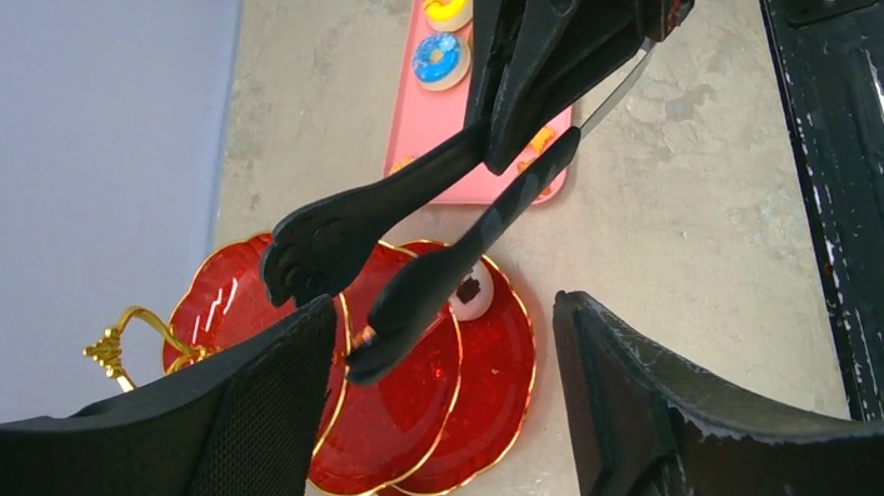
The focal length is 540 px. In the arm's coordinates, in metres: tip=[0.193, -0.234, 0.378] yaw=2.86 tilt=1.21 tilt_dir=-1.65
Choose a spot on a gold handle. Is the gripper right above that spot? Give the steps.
Gold handle: at (104, 351)
Spot straight below the gripper: (662, 369)
Gap right in the image ≈ -0.205 m
Gap up in the image ≈ -0.005 m (measured parallel to the ground, though from here the point appears above the landing spot)
Image right, in the arm's axes = (cos(yaw), sin(yaw)) = (cos(2.86), sin(2.86)) = (-0.961, 0.278)
Image up, in the arm's axes = (-sin(yaw), cos(yaw)) = (-0.278, -0.961)
Move = gap right × image right + gap up × image up = -0.205 × (-0.961, 0.278) + (-0.005) × (-0.278, -0.961) = (0.198, -0.052) m
New position = tip + move = (0.193, -0.234) + (0.198, -0.052) = (0.391, -0.286) m
Length of the move = √(0.198² + (-0.052)²) = 0.205 m
Lined up (within 0.02 m)? 0.205 ≥ 0.02, so no
